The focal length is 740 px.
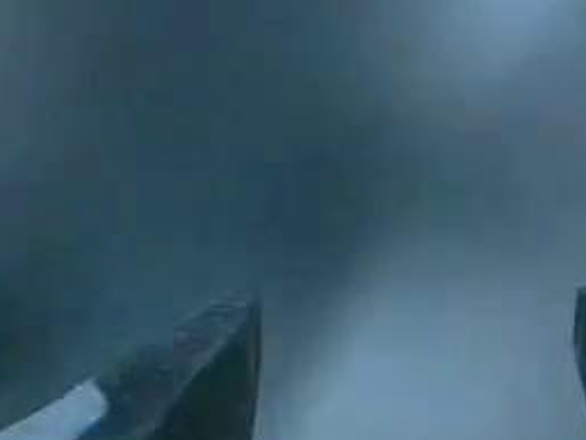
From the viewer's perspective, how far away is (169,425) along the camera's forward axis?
0.229ft

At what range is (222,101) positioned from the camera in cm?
19.2

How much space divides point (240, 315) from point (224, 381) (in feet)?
0.038

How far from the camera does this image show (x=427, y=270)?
0.191 meters

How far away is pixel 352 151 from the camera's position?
18.9 cm

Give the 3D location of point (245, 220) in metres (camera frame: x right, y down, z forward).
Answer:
(-0.012, 0.000, 0.195)

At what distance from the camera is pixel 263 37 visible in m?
0.188

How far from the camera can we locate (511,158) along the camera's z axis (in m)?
0.184

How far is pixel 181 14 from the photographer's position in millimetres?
190

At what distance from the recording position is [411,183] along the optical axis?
0.189m

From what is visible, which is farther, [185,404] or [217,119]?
[217,119]

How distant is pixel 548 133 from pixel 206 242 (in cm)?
9.3

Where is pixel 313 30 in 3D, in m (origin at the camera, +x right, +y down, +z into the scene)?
(0.005, -0.048, 0.186)

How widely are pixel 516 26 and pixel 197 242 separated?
0.099 meters

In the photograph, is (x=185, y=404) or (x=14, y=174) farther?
(x=14, y=174)

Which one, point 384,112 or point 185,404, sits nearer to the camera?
point 185,404

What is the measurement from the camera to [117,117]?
19.6 cm

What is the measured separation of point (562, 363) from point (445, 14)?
0.314 feet

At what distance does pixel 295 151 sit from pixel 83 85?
58 millimetres

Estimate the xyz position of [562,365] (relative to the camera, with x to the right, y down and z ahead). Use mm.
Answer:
(71, 39, 190)

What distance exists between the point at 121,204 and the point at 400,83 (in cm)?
7.9
